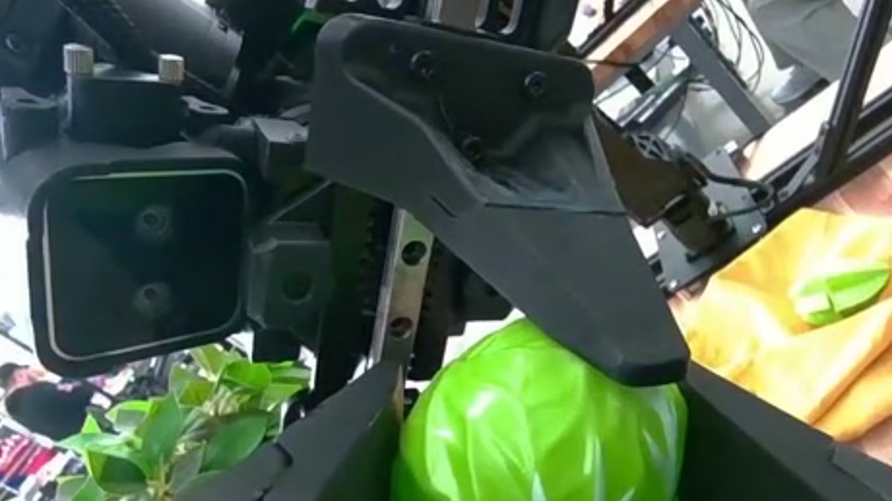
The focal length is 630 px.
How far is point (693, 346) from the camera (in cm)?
65.5
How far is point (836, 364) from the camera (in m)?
0.494
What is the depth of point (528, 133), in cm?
12.8
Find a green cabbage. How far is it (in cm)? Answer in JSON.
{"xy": [541, 465], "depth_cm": 8.0}
